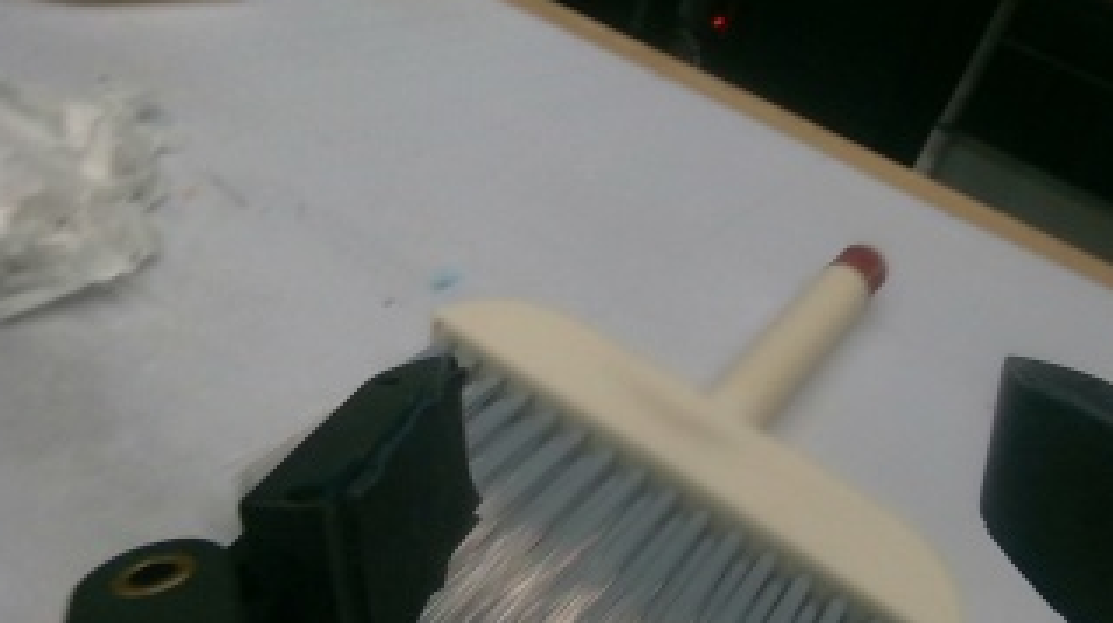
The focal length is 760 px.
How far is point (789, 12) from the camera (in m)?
1.764
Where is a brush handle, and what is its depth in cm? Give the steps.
Location: (799, 337)
Endpoints: (782, 314), (823, 351)
Apparent span = √((823 − 782)² + (351 − 314)²) = 55 px
Physical span ≈ 2.0 cm
Distance = focal length × physical span / apparent span = 760 × 2.0 / 55 = 27.6 cm
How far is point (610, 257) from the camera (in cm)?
30.3
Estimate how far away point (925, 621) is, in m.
0.175
